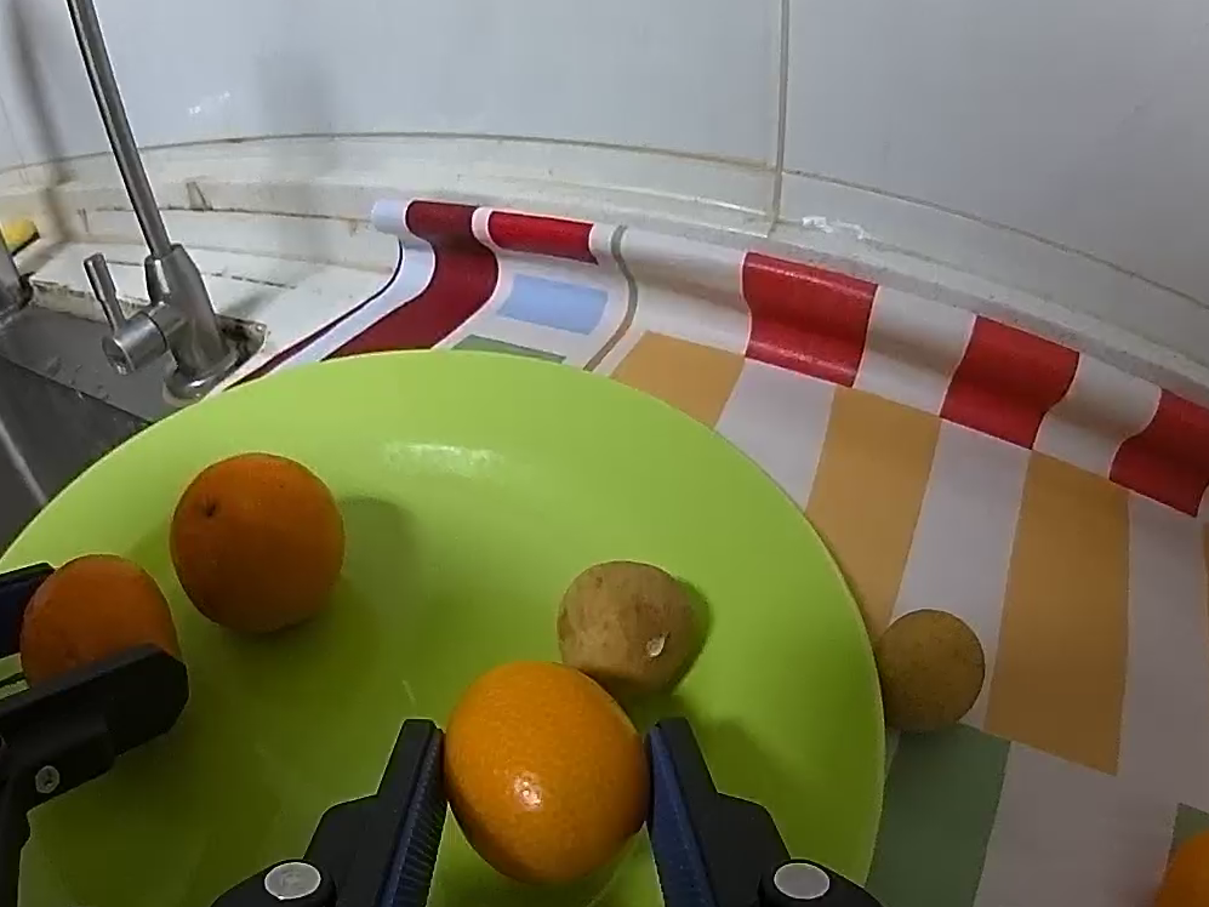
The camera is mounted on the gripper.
**Question:** the brighter orange broader than 2.3 in
Write 1 for yes and 0 for no.
**Answer:** 0

**Question:** Which is farther away in this picture, the striped mat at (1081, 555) or the brownish fruit?
**Answer:** The striped mat

